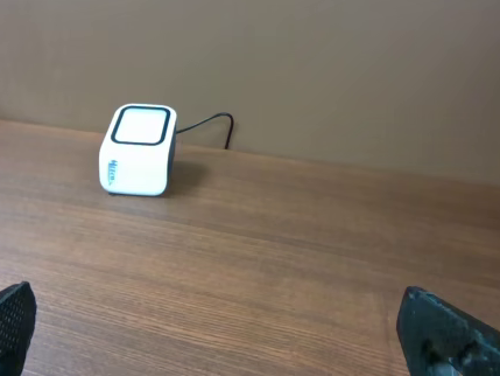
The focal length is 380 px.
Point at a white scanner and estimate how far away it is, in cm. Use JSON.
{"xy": [135, 154], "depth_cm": 48.2}
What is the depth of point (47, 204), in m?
0.470
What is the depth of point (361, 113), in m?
0.577
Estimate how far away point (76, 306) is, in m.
0.327
